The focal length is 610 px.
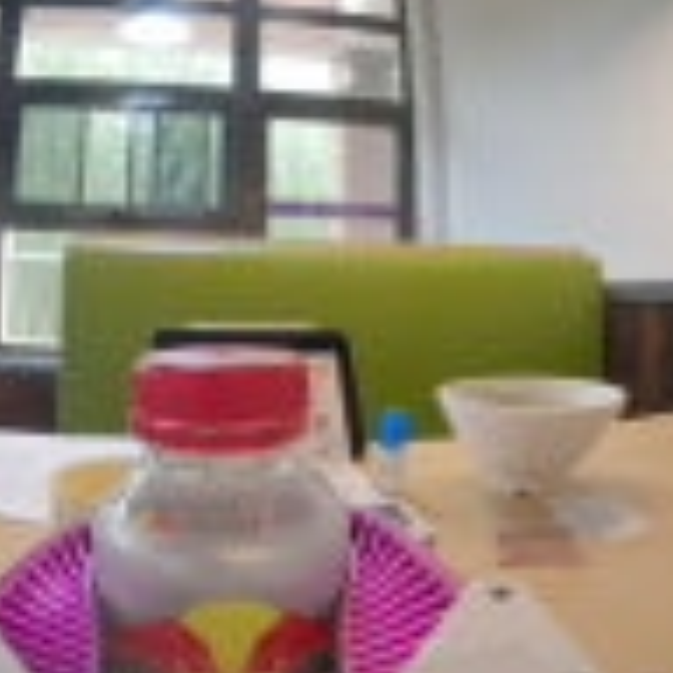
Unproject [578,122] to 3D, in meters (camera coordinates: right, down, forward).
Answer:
(0.824, -0.666, 1.820)

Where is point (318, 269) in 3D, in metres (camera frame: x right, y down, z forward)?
(-0.036, -0.142, 1.314)

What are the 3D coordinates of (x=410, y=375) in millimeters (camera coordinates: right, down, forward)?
(165, 86, 1351)

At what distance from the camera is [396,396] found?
134.3 cm

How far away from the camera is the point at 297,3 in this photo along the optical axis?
305.7 cm

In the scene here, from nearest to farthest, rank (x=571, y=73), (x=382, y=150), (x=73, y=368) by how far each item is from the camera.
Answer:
(x=73, y=368)
(x=571, y=73)
(x=382, y=150)

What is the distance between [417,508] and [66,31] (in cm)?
314.4

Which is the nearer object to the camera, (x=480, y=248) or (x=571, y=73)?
(x=480, y=248)

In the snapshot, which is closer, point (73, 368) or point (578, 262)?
point (73, 368)

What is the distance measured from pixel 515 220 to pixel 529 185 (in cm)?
17.0

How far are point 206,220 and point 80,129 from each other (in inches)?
32.12

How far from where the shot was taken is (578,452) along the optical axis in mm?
528

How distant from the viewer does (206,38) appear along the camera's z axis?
295.3 cm

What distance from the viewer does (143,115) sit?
2894mm

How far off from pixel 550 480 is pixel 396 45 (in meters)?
3.246

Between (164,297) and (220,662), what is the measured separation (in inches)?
47.06

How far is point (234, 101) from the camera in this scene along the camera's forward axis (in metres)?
2.991

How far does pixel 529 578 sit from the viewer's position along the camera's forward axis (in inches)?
15.03

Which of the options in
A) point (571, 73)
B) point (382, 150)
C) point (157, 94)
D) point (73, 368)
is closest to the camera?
point (73, 368)

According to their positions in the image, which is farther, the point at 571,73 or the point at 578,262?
the point at 571,73

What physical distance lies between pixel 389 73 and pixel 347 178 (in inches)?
26.94

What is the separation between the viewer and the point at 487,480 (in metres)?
0.589

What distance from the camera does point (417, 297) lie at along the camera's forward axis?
4.453 ft
